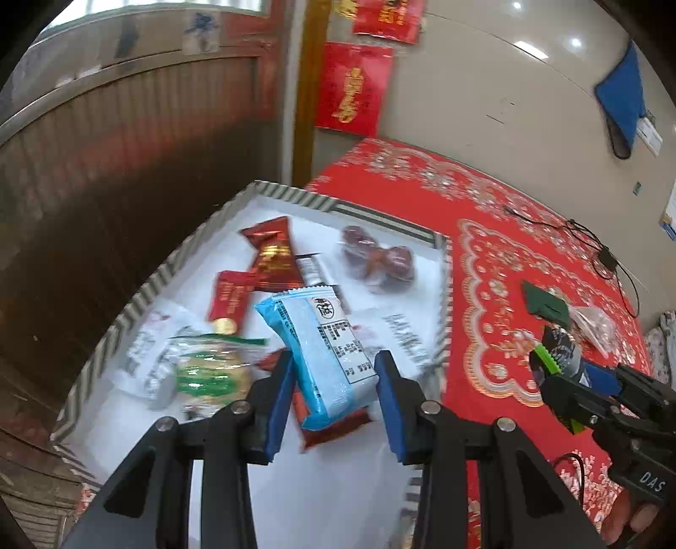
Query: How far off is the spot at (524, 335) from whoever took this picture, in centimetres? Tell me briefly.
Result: In camera coordinates, the spot at (524, 335) has a depth of 22.5 centimetres.
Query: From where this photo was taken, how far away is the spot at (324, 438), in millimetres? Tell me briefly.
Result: From the viewpoint of this photo, the spot at (324, 438) is 134 millimetres away.
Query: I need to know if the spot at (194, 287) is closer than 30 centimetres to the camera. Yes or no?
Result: Yes.
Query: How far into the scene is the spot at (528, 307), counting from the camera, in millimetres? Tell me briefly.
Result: The distance between the lens and the spot at (528, 307) is 251 millimetres.
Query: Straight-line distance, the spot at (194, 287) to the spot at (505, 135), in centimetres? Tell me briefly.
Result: distance from the spot at (194, 287) to the spot at (505, 135) is roughly 73.9 centimetres
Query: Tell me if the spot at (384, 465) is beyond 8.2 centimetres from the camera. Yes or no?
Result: Yes.
